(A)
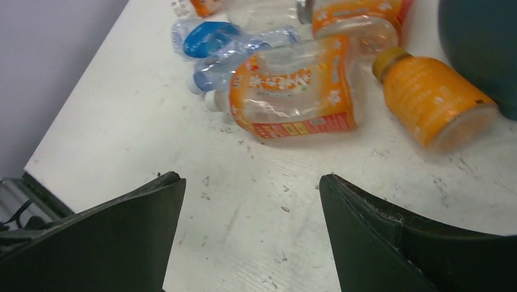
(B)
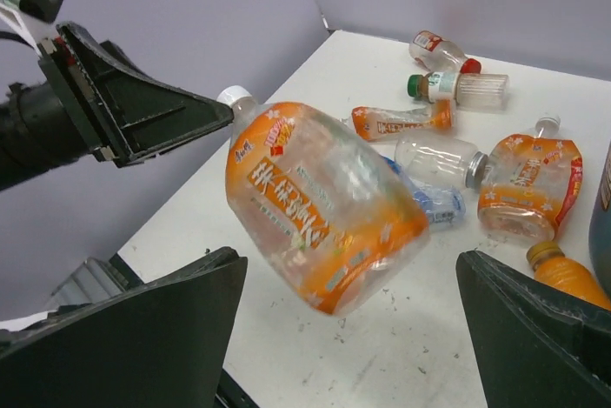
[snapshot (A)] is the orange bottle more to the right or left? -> Right
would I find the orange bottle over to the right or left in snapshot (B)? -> Right
